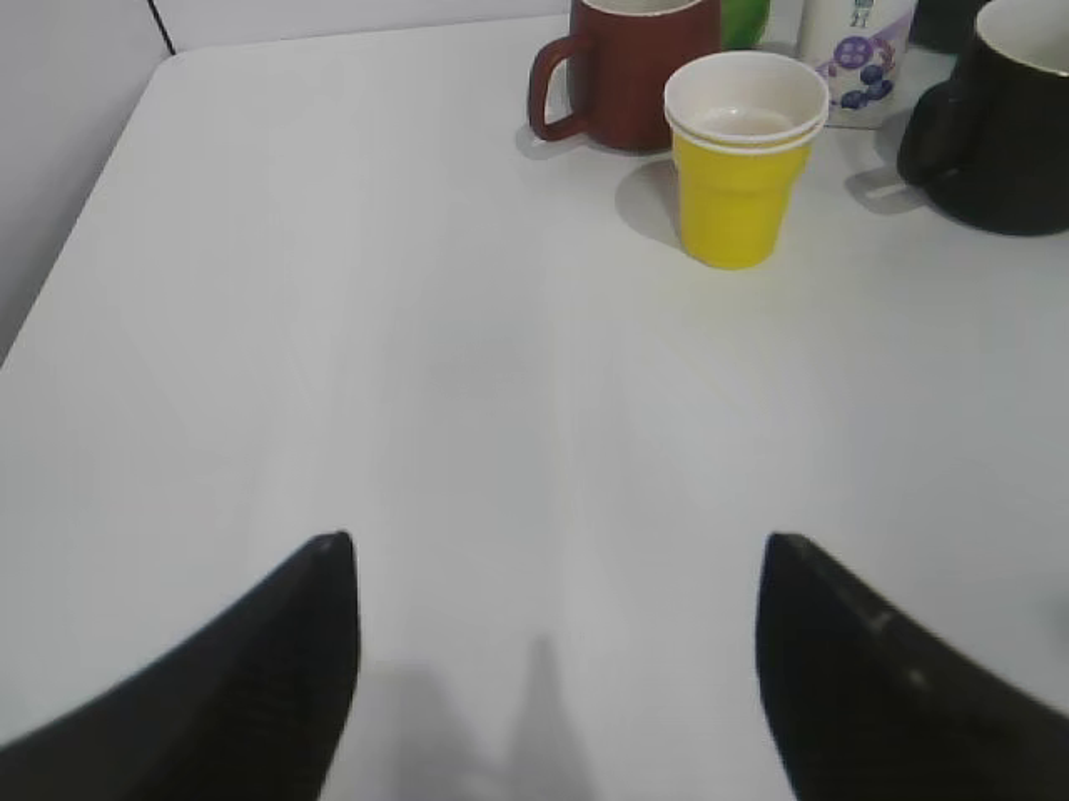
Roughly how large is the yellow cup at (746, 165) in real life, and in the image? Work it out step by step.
True size ≈ 10.0 cm
Edges: (746, 52), (746, 266)
Size in the image = 266 − 52 = 214 px
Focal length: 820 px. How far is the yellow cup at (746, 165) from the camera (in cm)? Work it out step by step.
Depth = focal length × true size ÷ size in the image = 820 × 10.0 ÷ 214 = 38.3 cm
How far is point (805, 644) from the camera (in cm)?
10.0
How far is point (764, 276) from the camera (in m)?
0.409
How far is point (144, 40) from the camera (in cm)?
59.8
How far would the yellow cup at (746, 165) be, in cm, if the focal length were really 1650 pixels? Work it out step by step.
Depth = focal length × true size ÷ size in the image = 1650 × 10.0 ÷ 214 = 77.1 cm
